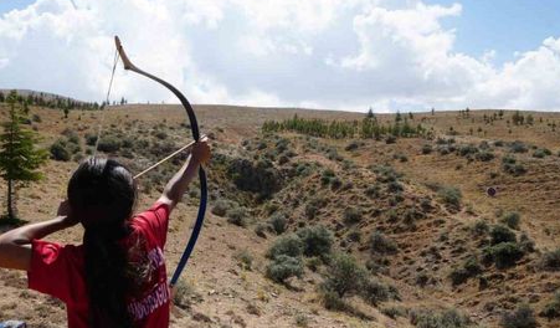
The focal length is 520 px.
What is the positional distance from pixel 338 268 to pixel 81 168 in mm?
16054

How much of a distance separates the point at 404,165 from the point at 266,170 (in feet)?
34.8

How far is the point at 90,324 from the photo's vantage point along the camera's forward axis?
76.5 inches

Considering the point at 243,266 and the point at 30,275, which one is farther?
the point at 243,266

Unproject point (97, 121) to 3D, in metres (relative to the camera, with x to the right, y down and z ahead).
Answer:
(-17.80, -4.17, 49.87)

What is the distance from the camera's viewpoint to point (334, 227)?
2978 cm

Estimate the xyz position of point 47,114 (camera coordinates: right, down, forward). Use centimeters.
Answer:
(-2183, -461, 4791)

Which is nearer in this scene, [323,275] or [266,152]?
[323,275]

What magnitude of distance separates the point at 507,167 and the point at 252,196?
692 inches

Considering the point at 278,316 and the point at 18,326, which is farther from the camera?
the point at 278,316

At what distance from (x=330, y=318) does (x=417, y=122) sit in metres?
57.4

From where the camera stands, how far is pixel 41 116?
4592cm

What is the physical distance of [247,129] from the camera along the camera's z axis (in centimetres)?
5513

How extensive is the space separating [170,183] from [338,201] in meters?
29.9

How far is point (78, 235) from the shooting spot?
53.9ft

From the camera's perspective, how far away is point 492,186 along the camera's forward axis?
1346 inches

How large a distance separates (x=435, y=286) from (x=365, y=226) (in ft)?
21.7

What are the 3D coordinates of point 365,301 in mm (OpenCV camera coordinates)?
(2925, 4704, 17832)

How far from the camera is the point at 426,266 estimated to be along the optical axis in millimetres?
24434

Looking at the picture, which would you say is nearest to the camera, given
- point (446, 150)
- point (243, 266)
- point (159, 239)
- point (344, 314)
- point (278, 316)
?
point (159, 239)

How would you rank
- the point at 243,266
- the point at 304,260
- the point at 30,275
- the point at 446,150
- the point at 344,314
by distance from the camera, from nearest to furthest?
the point at 30,275 < the point at 344,314 < the point at 243,266 < the point at 304,260 < the point at 446,150

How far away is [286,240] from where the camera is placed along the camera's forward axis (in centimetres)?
2293

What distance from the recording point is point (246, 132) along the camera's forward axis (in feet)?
175
